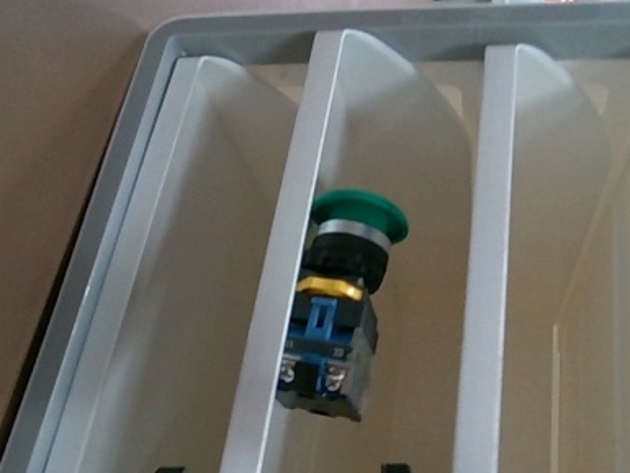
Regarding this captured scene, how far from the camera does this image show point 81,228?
0.249m

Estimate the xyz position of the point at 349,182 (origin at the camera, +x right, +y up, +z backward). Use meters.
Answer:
(0.015, 0.023, -0.276)

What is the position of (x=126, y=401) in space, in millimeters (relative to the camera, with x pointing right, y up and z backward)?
(-70, -61, -233)

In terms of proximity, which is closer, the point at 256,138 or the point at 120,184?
the point at 120,184

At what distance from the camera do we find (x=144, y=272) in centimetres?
24.4

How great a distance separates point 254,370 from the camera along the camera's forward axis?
0.196 m

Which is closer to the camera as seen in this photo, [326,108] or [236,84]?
[326,108]

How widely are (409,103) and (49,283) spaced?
0.526ft

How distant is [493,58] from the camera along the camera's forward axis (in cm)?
24.2

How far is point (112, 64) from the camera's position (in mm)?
262

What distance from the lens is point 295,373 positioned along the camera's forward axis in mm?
205

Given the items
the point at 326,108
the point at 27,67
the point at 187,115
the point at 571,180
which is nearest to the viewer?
the point at 27,67

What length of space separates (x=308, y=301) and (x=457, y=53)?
4.70 inches

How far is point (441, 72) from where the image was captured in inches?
10.30

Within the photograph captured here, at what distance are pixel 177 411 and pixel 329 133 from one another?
0.131 meters

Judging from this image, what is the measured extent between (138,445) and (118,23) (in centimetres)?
16.9

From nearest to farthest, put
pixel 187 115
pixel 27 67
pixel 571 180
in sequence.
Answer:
pixel 27 67
pixel 187 115
pixel 571 180

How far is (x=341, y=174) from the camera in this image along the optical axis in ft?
0.867

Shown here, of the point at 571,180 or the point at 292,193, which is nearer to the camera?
the point at 292,193

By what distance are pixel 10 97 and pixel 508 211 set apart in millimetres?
168

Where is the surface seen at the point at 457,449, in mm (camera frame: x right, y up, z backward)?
(41, -61, -180)

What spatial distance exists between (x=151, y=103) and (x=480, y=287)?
0.158 m

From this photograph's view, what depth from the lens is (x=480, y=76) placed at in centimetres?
26.0
